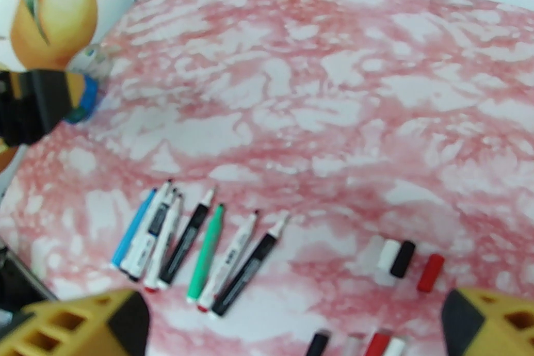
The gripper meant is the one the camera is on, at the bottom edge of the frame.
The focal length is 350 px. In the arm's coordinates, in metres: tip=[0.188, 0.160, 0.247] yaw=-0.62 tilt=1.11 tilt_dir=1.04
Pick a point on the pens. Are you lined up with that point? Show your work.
Pens: pixel (203, 249)
Going straight down, the gripper lands at: (347, 346)
Gap right in the picture ~ -0.150 m
Gap up in the picture ~ 0.105 m
Picture right, in the arm's axes = (cos(yaw), sin(yaw)) = (cos(-0.62), sin(-0.62)) = (0.814, -0.581)
Picture up, in the arm's axes = (-sin(yaw), cos(yaw)) = (0.581, 0.814)
Move = gap right * picture right + gap up * picture up = -0.150 * (0.814, -0.581) + 0.105 * (0.581, 0.814) = (-0.061, 0.173) m
New position = tip + move = (0.188, 0.160) + (-0.061, 0.173) = (0.127, 0.333) m
Distance to move = sqrt((-0.061)**2 + 0.173**2) = 0.183 m
Lined up (within 0.02 m)? 0.183 >= 0.02, so no
